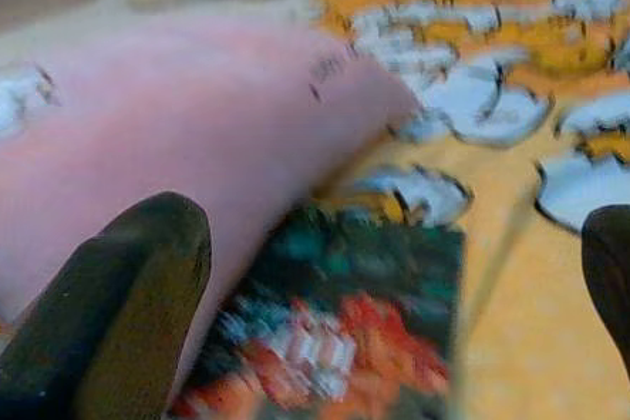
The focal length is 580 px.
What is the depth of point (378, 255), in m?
0.38
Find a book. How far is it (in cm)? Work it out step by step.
Pixel: (320, 373)
Endpoints: (214, 326), (450, 364)
Size in the image = sqrt((450 - 214)^2 + (364 - 326)^2) = 239 px
Real size: about 13.2 cm
Distance = focal length * real size / size in the image = 580 * 13.2 / 239 = 32.0 cm
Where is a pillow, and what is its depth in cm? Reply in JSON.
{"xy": [232, 114], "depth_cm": 35.2}
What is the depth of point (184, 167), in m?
0.32
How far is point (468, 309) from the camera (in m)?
0.34
